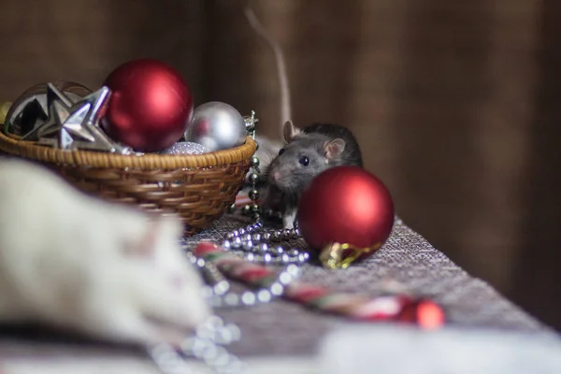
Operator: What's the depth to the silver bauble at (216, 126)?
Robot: Around 29.9 in
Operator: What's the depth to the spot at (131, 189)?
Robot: Around 26.7 in
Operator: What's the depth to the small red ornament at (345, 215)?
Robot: Around 25.9 in
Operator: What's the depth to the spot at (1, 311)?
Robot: Around 21.7 in
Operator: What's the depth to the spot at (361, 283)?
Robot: Around 25.2 in
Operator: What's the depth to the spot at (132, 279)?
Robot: Around 21.1 in
